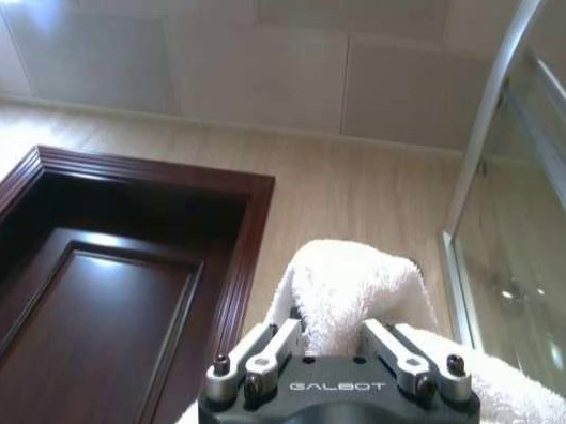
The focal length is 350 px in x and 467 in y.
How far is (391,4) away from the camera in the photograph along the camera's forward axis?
40.41 inches

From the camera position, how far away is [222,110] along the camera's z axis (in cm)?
134.2

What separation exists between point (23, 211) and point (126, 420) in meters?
0.644

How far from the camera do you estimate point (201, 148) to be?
1.292 m

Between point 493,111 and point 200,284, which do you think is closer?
point 493,111

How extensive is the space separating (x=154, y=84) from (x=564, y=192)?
1284mm

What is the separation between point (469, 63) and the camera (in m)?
1.054

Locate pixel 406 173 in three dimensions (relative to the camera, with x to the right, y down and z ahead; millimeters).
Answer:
(430, -99, 1180)

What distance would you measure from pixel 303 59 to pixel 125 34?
636 millimetres

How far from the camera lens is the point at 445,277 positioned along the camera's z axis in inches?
35.27

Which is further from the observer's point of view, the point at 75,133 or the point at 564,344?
the point at 75,133

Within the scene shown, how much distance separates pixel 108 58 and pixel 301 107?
2.378ft

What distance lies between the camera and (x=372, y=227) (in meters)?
1.037

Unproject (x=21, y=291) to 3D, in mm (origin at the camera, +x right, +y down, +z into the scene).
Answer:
(-742, 170, 1052)

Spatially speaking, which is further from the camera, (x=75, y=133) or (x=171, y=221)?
(x=75, y=133)

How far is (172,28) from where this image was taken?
3.992ft

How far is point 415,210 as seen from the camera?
107.6 cm
